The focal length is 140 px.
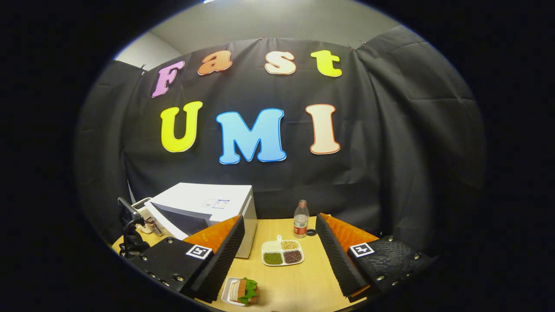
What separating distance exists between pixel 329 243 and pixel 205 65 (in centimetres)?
100.8

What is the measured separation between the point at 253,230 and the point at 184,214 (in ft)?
1.056

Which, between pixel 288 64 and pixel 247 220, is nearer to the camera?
pixel 247 220

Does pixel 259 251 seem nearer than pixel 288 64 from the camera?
Yes

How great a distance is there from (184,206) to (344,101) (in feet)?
3.046

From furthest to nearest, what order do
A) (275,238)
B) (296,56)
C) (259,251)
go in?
(296,56) > (275,238) > (259,251)

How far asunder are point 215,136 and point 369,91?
0.917 m

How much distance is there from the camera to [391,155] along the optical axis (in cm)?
53.0

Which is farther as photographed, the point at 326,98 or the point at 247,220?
the point at 326,98

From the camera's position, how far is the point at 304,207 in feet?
1.681

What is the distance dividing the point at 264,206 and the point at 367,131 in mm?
725

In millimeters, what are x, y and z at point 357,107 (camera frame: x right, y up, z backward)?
(445, 331, -642)

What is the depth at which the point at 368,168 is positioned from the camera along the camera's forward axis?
64.6 cm

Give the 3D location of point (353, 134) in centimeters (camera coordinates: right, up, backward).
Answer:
(40.8, 14.6, -66.4)

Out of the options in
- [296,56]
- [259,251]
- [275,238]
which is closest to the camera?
[259,251]

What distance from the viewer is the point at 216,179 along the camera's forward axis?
0.670m

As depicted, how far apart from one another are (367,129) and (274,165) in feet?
1.808

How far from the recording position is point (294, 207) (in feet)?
2.290

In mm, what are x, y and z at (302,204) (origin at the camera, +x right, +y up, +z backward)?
(96, -206, -512)

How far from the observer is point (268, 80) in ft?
2.044

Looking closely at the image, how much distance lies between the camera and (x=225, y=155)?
0.659 meters

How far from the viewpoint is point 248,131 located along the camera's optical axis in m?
0.650

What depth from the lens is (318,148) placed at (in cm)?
67.7
